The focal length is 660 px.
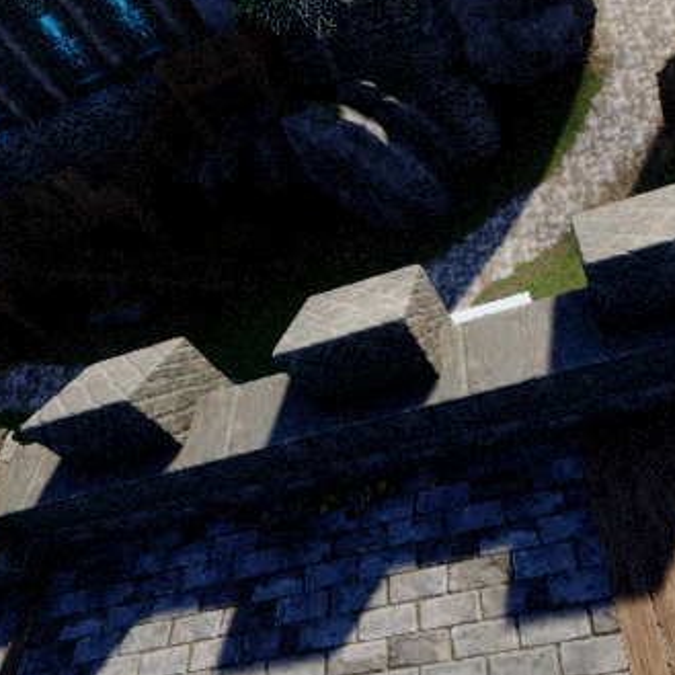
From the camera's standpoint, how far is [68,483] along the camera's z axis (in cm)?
823

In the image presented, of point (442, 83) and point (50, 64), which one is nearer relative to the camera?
point (442, 83)

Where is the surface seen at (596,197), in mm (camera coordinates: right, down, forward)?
(9131, -4924, 21577)

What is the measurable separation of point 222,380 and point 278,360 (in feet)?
7.84

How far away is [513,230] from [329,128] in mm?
7537

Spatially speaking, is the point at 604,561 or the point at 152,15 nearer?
the point at 604,561

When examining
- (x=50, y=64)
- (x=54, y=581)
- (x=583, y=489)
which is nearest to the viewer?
(x=583, y=489)

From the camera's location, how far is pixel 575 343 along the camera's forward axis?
5.97 meters

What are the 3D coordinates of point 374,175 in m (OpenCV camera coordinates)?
(1.49, -6.01, 23.68)

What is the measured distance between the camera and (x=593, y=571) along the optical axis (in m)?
5.75

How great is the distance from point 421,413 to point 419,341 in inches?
30.6

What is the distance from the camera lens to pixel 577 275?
20.5 m

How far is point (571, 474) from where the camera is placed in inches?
250

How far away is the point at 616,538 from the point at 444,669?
190 cm

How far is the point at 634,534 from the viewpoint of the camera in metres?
5.73

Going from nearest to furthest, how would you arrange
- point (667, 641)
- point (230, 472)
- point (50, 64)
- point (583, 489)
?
point (667, 641), point (583, 489), point (230, 472), point (50, 64)

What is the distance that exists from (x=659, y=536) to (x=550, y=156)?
20.9 metres

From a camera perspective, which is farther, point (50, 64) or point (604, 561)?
point (50, 64)

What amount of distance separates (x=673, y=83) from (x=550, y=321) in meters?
19.5

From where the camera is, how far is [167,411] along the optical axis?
7.54 m

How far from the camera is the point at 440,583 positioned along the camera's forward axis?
21.0 feet

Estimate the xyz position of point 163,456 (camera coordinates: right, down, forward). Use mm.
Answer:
(-1830, 1260, 7748)

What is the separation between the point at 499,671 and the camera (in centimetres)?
568
